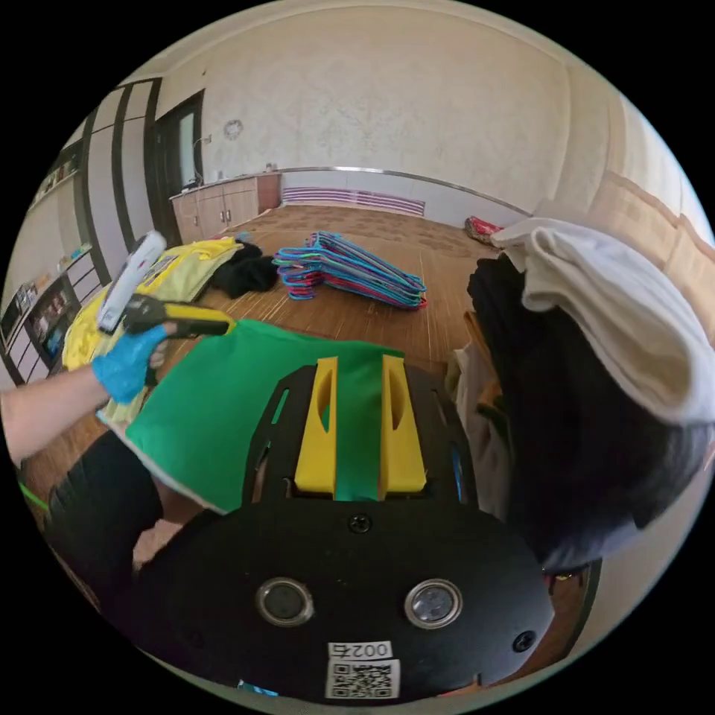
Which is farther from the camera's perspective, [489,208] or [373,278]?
[489,208]

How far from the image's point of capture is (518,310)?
0.526 feet

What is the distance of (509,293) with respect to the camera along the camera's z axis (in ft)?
0.587

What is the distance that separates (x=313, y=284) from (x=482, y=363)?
1.740ft

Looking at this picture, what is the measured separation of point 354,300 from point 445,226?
174.1cm

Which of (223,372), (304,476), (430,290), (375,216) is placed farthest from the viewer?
(375,216)

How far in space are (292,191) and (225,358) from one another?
236.9cm

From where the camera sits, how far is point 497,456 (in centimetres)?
18.4

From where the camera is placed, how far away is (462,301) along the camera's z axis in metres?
0.675

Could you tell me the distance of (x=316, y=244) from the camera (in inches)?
22.27

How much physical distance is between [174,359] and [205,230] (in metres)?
2.433

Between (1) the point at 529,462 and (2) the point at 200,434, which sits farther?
(2) the point at 200,434

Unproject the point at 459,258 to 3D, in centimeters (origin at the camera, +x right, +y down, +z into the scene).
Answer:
(56.2, -58.4, 103.0)

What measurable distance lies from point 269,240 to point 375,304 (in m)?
0.829

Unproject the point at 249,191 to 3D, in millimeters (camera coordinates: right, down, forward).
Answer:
(-1066, -1631, 1447)

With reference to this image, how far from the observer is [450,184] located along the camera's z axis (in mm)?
1477

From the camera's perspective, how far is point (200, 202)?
1.473 metres

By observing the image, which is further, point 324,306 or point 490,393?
point 324,306

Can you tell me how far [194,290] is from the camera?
0.513 meters

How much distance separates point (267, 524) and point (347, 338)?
1.479 ft

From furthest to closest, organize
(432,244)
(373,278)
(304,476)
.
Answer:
(432,244), (373,278), (304,476)

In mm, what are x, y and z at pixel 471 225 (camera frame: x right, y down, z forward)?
(1012, -1251, 1528)

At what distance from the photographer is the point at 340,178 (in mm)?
1643
